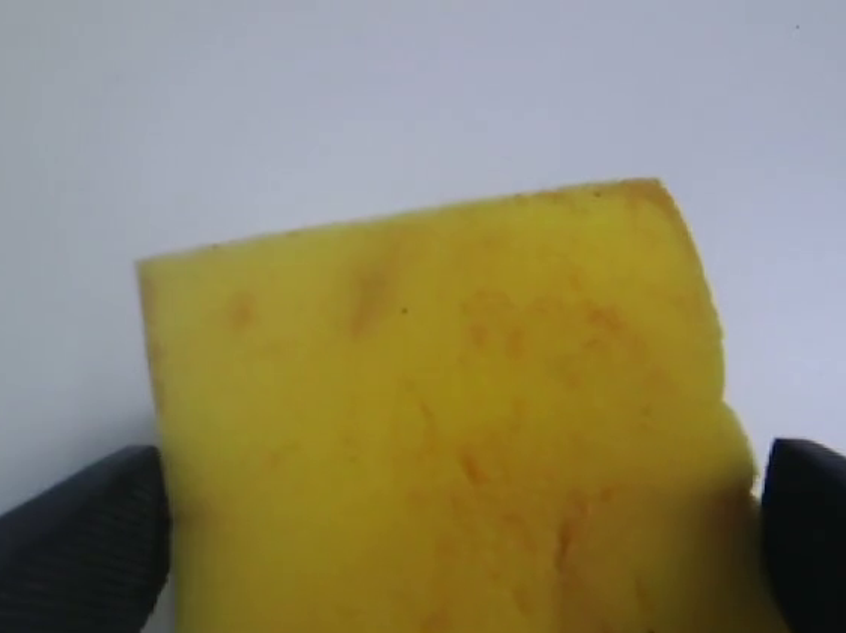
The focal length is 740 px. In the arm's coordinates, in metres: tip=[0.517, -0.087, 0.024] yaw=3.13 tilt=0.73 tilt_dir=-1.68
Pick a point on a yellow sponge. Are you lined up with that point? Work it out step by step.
Yellow sponge: pixel (450, 453)
Spot straight below the gripper: (471, 524)
Error right in the image ≈ -0.003 m
Error up in the image ≈ 0.011 m
Image right, in the arm's axes = (cos(yaw), sin(yaw)) = (cos(3.13), sin(3.13)) = (-1.000, 0.012)
Image up, in the arm's axes = (-sin(yaw), cos(yaw)) = (-0.012, -1.000)
Move = error right × image right + error up × image up = -0.003 × (-1.000, 0.012) + 0.011 × (-0.012, -1.000) = (0.003, -0.011) m
Target = tip + move = (0.517, -0.087) + (0.003, -0.011) = (0.520, -0.098) m
Length of the move = √(0.003² + (-0.011)²) = 0.011 m
Lined up (within 0.02 m)? 0.011 < 0.02, so yes
